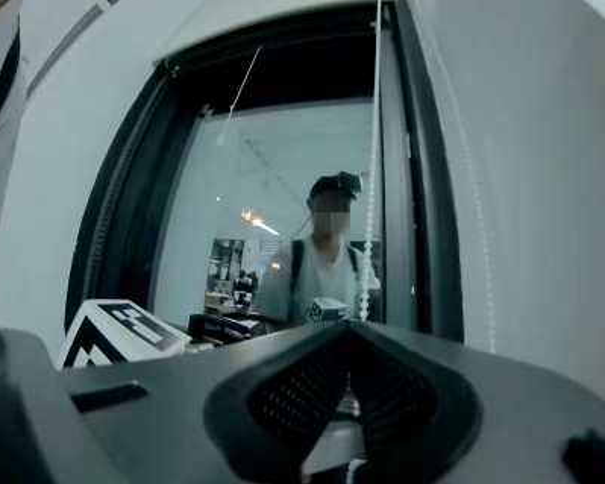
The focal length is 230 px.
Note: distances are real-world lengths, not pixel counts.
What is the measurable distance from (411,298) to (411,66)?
1.184 feet

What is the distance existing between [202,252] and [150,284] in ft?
0.587

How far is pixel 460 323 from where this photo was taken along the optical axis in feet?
0.645

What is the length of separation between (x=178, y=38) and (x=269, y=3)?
319mm

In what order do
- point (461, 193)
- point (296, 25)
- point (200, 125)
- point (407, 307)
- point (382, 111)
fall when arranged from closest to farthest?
1. point (461, 193)
2. point (407, 307)
3. point (382, 111)
4. point (296, 25)
5. point (200, 125)

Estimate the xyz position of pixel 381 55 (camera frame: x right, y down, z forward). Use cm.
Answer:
(14.2, -36.8, 34.3)

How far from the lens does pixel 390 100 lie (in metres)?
0.314

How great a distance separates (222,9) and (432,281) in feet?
3.064

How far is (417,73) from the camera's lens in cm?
27.1

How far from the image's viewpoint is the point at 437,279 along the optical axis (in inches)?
8.43

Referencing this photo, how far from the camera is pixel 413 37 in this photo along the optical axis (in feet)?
0.955

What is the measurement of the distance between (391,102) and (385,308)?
320mm

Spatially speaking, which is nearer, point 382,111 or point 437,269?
point 437,269

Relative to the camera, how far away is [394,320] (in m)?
0.255

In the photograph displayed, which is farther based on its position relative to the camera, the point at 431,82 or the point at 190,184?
the point at 190,184

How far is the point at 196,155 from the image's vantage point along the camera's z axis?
28.83 inches

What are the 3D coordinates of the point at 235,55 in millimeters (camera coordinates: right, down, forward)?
(-206, -492, 506)

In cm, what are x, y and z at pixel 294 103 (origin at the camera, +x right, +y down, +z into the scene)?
(-3.7, -41.4, 62.4)

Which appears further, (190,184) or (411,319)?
(190,184)

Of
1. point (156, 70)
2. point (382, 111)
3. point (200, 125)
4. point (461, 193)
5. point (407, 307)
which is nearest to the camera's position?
point (461, 193)

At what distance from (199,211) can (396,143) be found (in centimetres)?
61.2

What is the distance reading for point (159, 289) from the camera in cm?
66.5

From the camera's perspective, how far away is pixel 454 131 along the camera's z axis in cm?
20.4
